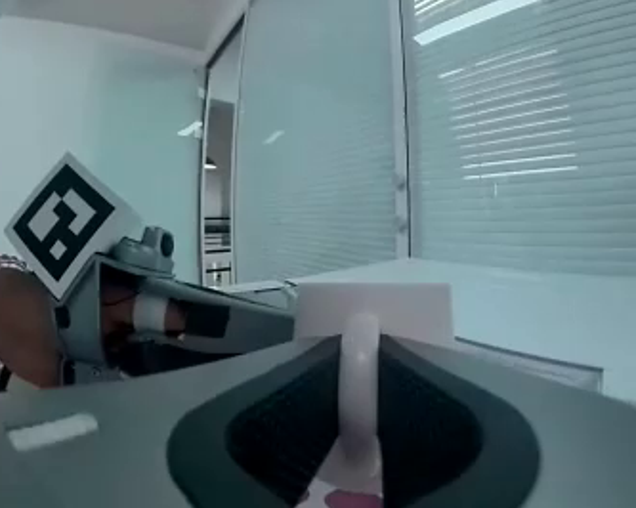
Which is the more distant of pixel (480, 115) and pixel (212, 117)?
Pixel (212, 117) is further.
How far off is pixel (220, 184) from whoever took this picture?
Pixel (220, 184) sits about 2.756 m away.
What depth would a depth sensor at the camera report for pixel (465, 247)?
The depth is 0.598 m.
